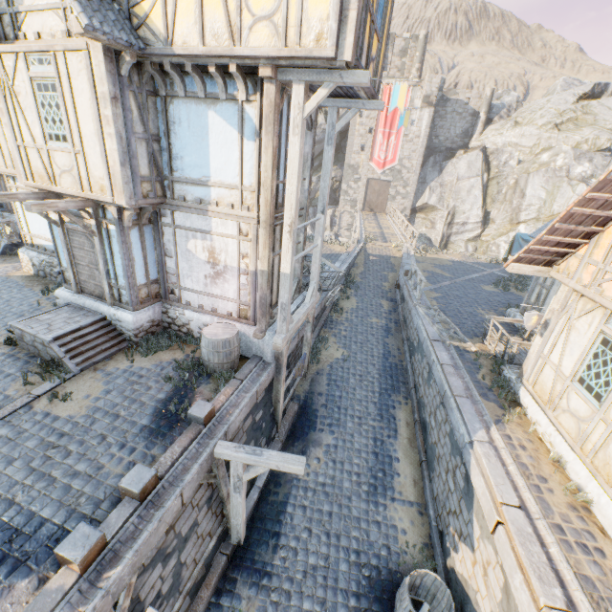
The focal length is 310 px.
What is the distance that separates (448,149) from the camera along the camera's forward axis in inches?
1502

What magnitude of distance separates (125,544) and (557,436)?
28.2 feet

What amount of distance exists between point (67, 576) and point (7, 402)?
454 cm

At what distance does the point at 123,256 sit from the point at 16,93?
432 cm

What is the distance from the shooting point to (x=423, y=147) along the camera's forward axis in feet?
117

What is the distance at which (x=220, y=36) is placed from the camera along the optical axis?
5668 mm

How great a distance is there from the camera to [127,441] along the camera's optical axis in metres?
6.08

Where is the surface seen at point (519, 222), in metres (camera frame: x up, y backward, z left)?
(8.49, -31.05, -21.68)

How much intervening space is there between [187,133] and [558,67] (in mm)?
109176

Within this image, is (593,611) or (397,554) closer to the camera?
(593,611)

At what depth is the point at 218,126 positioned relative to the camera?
6.90 metres

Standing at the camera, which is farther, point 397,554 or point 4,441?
point 397,554

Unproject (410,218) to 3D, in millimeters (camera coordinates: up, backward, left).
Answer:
(11429, -39969, -13677)

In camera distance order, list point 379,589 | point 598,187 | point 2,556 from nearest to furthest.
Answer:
point 2,556 → point 598,187 → point 379,589

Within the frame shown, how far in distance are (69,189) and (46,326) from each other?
3604 mm

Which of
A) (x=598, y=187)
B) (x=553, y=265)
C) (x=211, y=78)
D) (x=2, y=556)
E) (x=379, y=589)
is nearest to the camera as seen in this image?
(x=2, y=556)

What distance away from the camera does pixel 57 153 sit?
291 inches

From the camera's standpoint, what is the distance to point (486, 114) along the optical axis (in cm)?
3559

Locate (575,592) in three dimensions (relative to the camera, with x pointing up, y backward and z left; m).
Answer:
(-4.19, -4.47, -3.93)

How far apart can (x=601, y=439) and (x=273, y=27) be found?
9691 millimetres

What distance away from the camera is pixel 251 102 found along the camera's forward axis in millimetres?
6488

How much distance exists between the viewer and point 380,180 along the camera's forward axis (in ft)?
125

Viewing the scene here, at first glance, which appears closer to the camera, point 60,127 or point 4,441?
point 4,441
